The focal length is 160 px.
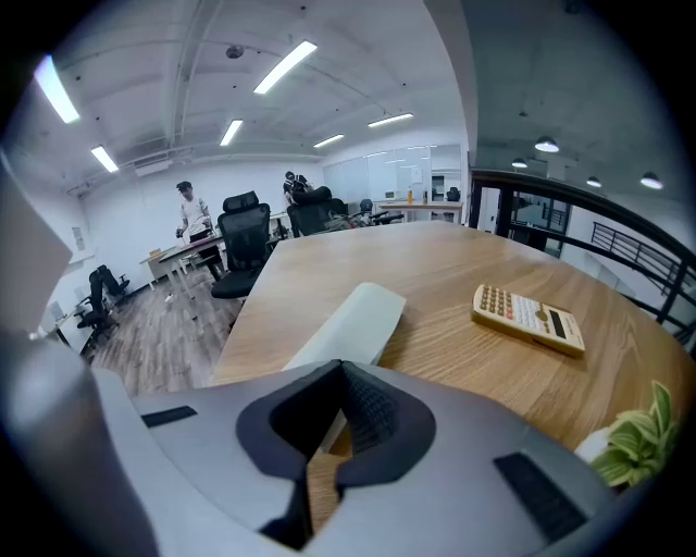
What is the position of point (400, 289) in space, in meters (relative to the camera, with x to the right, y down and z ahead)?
(0.083, 0.012, 0.236)

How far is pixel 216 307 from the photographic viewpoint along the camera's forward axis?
5.638 ft

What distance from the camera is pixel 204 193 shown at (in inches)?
134.41

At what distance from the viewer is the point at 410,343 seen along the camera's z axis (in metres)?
0.151

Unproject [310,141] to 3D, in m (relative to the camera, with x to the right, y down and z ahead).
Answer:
(-1.251, -5.111, 4.858)

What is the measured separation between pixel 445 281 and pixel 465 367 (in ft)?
0.519

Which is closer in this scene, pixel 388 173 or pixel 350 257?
pixel 350 257

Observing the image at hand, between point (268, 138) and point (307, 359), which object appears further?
point (268, 138)

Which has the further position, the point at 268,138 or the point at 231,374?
the point at 268,138

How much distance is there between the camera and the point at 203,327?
4.517ft

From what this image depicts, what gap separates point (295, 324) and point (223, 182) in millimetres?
5711

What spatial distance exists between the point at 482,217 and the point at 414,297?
7976 mm

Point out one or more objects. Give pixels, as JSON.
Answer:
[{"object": "glasses case", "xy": [353, 321]}]

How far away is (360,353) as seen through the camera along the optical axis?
0.135 m

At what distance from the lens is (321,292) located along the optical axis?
0.255 metres

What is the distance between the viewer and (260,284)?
305mm

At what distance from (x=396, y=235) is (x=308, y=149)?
6587 millimetres

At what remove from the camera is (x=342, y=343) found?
137mm
